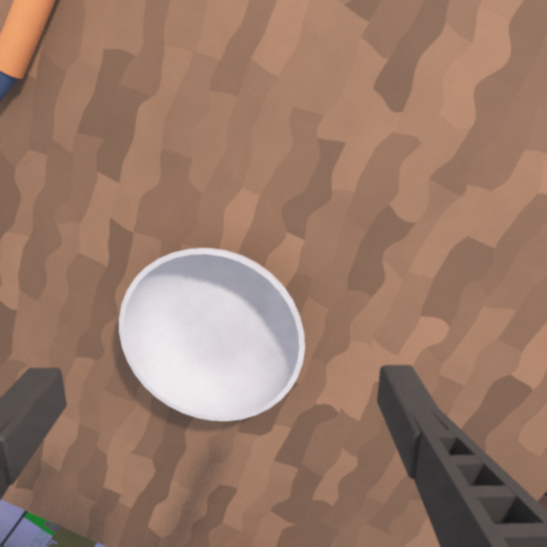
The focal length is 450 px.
Operator: Estimate how far from the lens the bowl at pixel 212,334 is.
[A] 1145 millimeters
[B] 566 millimeters
[C] 280 millimeters
Robot: C
Operator: From where this photo was taken, how far away is point 190,491?
[A] 189 millimeters
[B] 329 millimeters
Robot: B
Operator: Quick one: point 193,541 nearer the lens than point 457,235?
[A] Yes
[B] No
Robot: B
